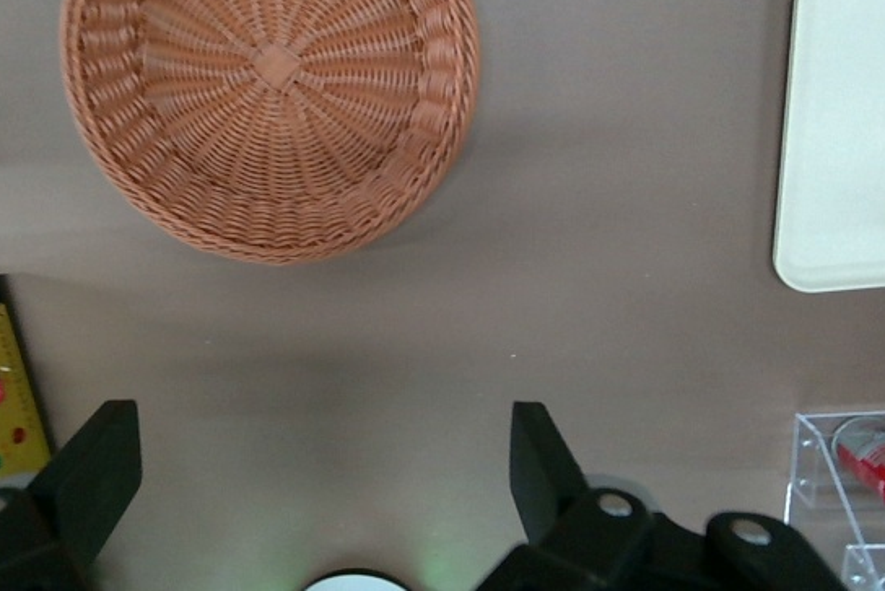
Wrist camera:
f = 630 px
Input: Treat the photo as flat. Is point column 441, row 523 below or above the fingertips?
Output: below
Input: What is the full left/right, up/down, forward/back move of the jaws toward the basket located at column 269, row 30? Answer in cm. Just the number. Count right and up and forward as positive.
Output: -6.6, +13.2, +33.4
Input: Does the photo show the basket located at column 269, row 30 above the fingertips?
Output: yes
